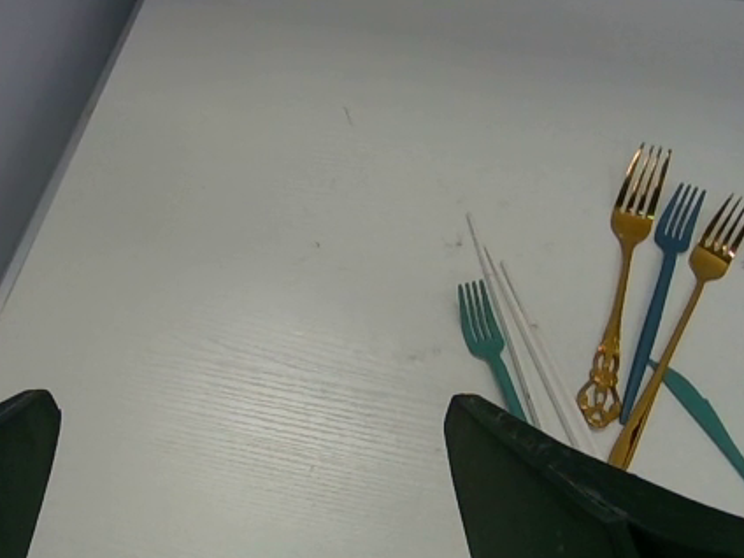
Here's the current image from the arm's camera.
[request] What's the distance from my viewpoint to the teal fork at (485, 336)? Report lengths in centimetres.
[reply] 43
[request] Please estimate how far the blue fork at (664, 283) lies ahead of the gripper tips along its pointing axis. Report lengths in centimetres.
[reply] 22
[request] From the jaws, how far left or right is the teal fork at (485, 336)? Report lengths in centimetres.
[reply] right: 14
